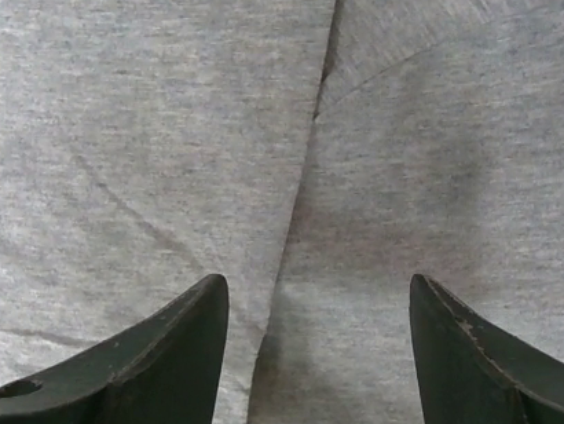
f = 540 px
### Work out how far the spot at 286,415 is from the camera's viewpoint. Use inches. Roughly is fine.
About 7in

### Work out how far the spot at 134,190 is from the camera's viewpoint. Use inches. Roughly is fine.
About 7in

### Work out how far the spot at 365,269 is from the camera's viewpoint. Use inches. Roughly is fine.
About 7in

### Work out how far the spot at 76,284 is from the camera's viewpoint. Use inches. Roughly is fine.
About 8in

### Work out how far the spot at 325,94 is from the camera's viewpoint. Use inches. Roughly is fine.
About 6in

